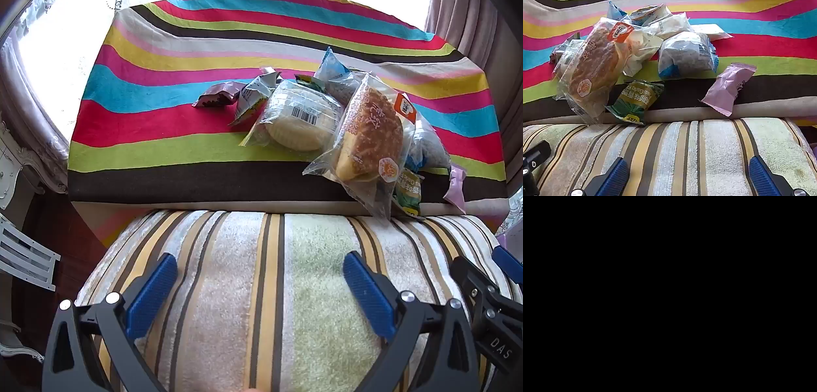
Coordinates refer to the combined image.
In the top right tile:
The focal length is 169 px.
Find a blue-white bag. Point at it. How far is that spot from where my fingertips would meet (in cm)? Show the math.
Where the fingertips would meet: pixel (690, 161), depth ≈ 12.9 cm
Blue-white bag: pixel (685, 55), depth ≈ 18.8 cm
Ahead = object depth - fingertip depth = 18.8 - 12.9 = 5.9 cm
Right of the fingertips ≈ -0.5 cm
Down from the fingertips ≈ -10.5 cm
Straight-line distance = √(ahead² + right² + down²) = √(5.9² + (-0.5)² + (-10.5)²) = 12.1 cm
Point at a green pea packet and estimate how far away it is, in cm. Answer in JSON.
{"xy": [635, 102], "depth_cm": 17.5}
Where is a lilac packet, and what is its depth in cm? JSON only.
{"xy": [728, 87], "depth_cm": 17.7}
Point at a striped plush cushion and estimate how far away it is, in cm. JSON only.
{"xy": [676, 165], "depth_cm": 11.5}
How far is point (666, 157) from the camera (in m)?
0.120
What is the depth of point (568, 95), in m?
0.158
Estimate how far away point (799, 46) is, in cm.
26.6
